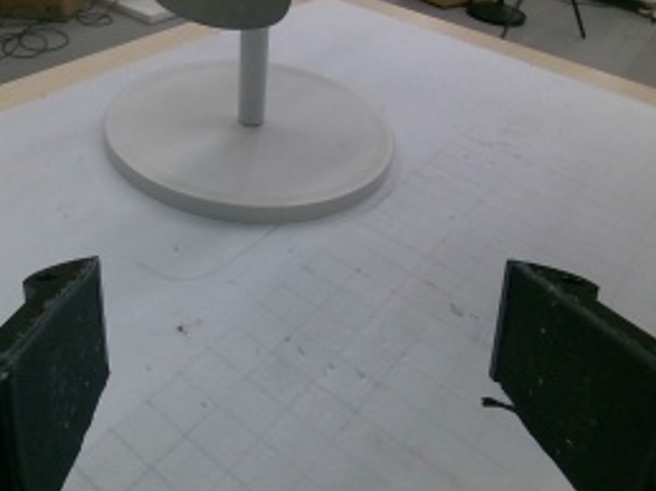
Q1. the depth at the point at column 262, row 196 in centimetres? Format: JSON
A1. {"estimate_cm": 33.4}

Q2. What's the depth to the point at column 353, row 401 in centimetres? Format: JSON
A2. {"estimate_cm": 24.9}

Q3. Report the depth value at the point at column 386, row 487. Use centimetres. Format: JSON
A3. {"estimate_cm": 22.2}

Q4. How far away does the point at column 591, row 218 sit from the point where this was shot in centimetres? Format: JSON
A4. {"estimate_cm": 39.7}

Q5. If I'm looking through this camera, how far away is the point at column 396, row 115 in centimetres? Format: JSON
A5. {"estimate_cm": 46.9}

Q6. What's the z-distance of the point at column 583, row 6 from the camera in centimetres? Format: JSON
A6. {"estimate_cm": 311.7}

